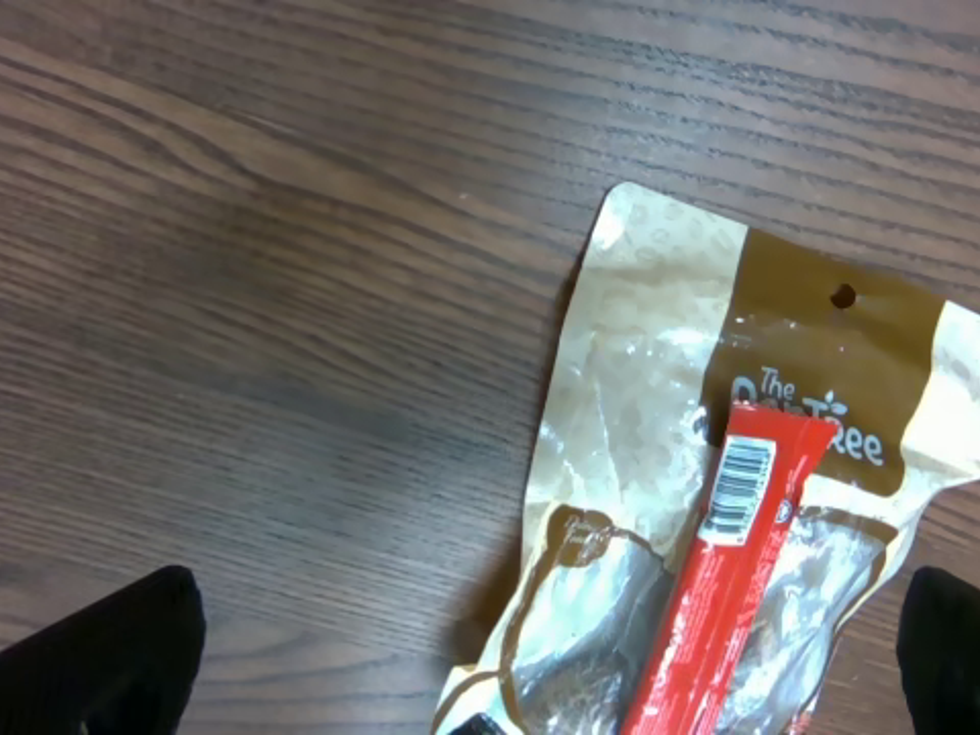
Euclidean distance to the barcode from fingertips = 0.112 meters.
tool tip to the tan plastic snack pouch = 0.126 meters.
